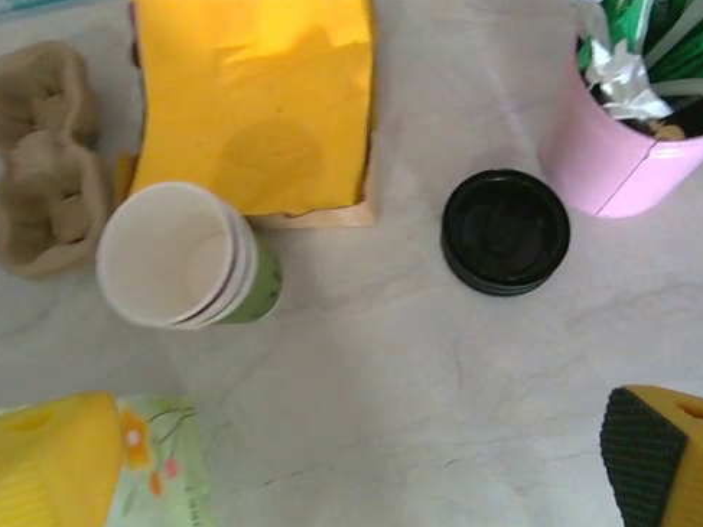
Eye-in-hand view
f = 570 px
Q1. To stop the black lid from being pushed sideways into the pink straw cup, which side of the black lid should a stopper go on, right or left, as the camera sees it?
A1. right

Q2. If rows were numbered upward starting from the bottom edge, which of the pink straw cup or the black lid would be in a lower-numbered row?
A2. the black lid

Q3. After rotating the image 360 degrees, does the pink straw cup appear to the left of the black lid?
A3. no

